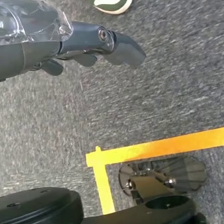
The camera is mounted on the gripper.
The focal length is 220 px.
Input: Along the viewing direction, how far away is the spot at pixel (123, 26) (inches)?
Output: approx. 23.2 inches
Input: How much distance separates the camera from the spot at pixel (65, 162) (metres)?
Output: approx. 0.637 metres
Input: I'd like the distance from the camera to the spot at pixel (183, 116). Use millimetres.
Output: approx. 517 millimetres
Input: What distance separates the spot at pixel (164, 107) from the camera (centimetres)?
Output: approx. 53.5 centimetres
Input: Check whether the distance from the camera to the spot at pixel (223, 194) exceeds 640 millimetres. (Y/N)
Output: N
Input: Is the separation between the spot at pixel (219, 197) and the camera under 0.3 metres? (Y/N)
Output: N
